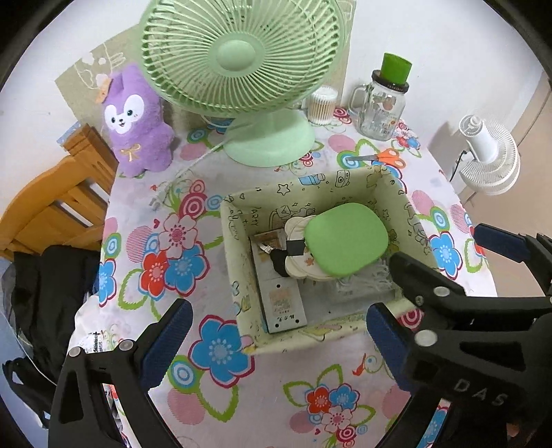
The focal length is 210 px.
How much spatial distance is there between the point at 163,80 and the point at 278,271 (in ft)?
0.84

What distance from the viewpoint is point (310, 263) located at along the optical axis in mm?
207

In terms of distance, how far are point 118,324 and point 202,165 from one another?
30.9 centimetres

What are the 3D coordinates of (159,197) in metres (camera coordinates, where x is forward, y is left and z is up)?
(0.318, 0.203, 0.074)

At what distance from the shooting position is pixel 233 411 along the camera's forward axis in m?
0.20

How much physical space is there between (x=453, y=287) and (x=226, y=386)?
260 mm

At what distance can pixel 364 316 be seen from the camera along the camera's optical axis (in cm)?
17.1

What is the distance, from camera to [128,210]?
0.32 m

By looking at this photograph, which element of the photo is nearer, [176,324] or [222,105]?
[176,324]

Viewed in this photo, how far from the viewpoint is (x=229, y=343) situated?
0.24 metres

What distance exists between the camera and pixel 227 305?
25.5cm

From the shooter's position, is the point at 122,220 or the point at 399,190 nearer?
the point at 399,190

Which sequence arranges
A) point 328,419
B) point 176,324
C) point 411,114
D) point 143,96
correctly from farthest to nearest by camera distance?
point 411,114
point 143,96
point 328,419
point 176,324

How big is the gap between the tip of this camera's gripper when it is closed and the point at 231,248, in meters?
0.07

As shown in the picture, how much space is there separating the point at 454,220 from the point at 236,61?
418mm

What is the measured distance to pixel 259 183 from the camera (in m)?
0.33

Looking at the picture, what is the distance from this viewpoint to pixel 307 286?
0.824ft

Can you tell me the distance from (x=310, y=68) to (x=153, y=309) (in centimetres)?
35.3

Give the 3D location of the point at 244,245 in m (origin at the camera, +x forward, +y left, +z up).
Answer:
(0.224, 0.036, -0.005)

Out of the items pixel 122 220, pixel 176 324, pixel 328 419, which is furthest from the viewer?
pixel 122 220

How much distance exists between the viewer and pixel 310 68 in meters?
0.16

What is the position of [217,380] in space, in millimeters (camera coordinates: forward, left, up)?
(215, 76, -176)

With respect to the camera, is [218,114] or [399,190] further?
[218,114]

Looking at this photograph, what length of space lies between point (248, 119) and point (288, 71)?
0.667ft

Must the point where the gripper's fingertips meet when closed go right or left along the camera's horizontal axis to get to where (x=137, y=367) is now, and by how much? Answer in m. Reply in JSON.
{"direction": "left", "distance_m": 0.053}

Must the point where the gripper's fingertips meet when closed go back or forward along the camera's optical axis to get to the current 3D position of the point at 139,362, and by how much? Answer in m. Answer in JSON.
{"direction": "back", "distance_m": 0.072}

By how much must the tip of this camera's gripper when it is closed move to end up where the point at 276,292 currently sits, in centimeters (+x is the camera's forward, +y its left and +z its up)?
(10.2, 0.2, -2.4)
